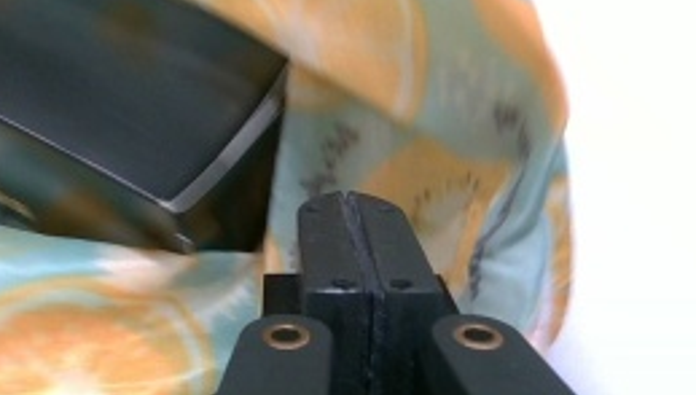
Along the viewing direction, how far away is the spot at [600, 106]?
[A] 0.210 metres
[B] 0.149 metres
A
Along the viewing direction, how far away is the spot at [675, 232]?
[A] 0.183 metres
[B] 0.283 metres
A
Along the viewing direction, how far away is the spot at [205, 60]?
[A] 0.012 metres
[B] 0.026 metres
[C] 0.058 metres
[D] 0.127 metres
D
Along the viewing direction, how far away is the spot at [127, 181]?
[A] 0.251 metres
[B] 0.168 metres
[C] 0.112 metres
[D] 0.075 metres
C
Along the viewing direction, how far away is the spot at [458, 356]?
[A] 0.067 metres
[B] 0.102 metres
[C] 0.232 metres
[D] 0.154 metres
A
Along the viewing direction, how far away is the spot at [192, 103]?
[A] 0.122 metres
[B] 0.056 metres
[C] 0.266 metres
A
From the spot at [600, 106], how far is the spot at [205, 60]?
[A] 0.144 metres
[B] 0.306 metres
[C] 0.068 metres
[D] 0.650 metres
A
